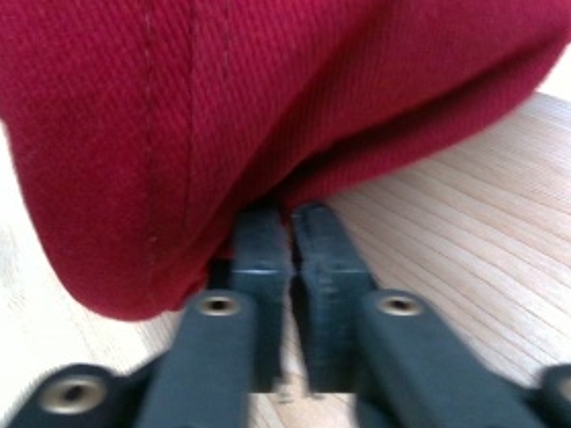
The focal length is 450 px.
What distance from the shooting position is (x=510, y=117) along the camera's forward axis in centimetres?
23.9

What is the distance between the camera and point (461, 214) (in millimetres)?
203

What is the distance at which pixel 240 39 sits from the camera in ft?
0.255

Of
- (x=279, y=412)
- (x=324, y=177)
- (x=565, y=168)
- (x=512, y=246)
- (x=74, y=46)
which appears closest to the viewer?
(x=74, y=46)

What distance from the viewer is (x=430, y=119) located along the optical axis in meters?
0.119

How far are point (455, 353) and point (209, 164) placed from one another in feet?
0.163

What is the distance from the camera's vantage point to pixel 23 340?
19.8 cm

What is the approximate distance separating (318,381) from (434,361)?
29mm

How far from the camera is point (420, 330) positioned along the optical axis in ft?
0.214

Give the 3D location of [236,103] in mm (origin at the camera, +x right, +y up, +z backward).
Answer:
(-9, 20, -78)

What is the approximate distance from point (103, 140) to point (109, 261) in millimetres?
28

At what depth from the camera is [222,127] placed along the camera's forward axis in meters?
0.083

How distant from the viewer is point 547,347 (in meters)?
0.157

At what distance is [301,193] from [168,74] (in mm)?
63

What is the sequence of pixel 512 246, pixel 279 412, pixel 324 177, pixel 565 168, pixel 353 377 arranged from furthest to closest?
pixel 565 168 > pixel 512 246 > pixel 279 412 > pixel 324 177 > pixel 353 377

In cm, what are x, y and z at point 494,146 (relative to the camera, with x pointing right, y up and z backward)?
(10.1, 3.3, -22.7)

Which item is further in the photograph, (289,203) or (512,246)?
(512,246)

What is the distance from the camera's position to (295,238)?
0.315ft

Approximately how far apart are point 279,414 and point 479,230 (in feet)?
0.365

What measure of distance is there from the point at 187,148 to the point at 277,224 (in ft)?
0.085

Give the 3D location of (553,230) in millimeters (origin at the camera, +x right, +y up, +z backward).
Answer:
(106, -6, -188)

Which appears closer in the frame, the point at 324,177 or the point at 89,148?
the point at 89,148

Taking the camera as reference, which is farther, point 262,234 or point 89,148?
point 262,234
